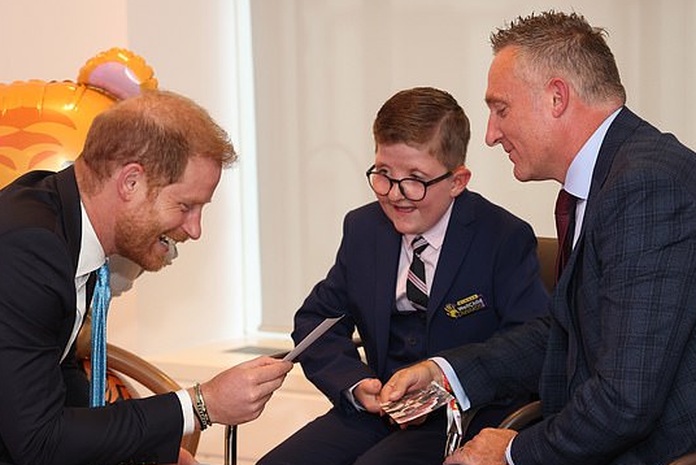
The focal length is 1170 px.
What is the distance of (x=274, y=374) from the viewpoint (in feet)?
8.62

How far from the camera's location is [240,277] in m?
5.54

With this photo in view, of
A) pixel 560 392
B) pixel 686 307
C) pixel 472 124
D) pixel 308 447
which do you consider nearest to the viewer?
pixel 686 307

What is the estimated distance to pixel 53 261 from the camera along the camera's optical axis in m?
2.42

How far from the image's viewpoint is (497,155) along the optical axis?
4.82 metres

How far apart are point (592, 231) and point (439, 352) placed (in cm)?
85

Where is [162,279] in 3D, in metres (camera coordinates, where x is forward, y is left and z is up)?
(5.14, 0.81, -0.21)

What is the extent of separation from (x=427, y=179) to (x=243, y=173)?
2.42 m

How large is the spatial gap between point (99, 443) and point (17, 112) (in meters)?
1.64

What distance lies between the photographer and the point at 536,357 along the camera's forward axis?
2.99 metres

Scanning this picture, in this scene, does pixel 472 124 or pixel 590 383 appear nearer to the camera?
pixel 590 383

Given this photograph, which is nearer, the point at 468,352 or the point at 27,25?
the point at 468,352

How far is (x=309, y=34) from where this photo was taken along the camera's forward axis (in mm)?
5256

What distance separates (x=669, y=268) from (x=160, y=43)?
3.23 metres

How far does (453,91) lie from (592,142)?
93.2 inches

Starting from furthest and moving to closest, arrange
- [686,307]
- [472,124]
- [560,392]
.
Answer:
[472,124] → [560,392] → [686,307]

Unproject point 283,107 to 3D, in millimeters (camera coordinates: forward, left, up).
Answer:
(5342, 293, 572)

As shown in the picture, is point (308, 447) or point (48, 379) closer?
point (48, 379)

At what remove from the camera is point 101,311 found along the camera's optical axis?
2765 mm

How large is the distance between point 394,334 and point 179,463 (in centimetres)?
72

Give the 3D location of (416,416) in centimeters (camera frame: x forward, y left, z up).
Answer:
(284, -17, -45)

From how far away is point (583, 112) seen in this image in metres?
2.54

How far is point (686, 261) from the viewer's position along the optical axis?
221cm
